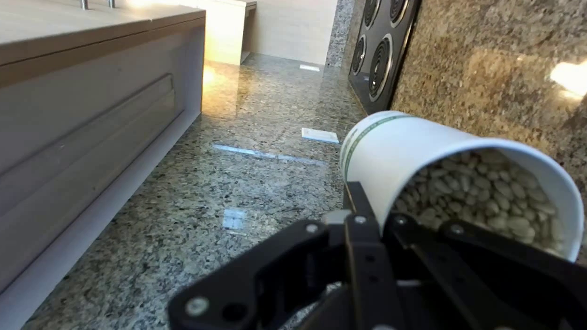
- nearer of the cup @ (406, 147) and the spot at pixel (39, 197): cup @ (406, 147)
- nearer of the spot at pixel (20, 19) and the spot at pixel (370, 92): spot at pixel (20, 19)
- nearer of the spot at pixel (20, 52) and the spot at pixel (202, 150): spot at pixel (20, 52)
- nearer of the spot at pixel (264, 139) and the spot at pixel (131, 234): spot at pixel (131, 234)
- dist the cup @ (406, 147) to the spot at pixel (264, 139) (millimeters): 774
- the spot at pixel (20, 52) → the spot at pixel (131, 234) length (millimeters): 284
